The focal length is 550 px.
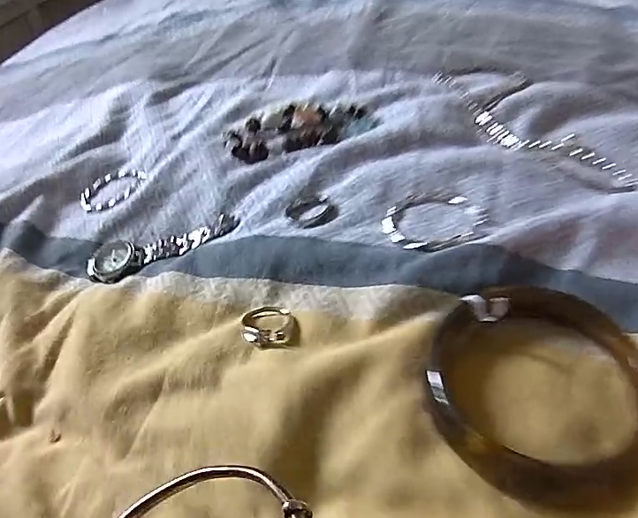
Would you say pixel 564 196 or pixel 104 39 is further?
pixel 104 39

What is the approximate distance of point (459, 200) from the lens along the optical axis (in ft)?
0.75

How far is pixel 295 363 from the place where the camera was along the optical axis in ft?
0.57

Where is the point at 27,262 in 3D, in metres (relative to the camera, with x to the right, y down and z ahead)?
(-0.154, -0.006, 0.263)

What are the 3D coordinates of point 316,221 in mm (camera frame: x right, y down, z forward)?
(-1, -16, 235)

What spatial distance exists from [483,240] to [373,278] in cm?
4.6

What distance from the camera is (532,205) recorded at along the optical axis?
0.22 meters

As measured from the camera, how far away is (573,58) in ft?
1.14

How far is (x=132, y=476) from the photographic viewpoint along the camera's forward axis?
150 mm

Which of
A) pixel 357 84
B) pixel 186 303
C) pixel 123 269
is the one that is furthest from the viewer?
pixel 357 84

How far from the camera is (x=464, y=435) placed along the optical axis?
0.14m

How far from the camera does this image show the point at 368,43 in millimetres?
401

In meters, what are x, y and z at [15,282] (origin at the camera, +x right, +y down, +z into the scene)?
(-0.153, 0.004, 0.248)

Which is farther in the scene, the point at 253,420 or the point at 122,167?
the point at 122,167

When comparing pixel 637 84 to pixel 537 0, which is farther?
pixel 537 0

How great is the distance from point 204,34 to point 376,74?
26.3 cm

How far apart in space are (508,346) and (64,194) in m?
0.27

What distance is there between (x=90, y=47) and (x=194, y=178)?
50.6 centimetres

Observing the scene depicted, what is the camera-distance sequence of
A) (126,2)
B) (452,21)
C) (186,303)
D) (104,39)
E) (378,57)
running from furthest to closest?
(126,2), (104,39), (452,21), (378,57), (186,303)

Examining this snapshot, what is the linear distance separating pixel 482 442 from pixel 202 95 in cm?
32.8

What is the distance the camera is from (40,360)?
0.674ft

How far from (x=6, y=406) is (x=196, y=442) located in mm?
94

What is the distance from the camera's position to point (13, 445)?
168mm
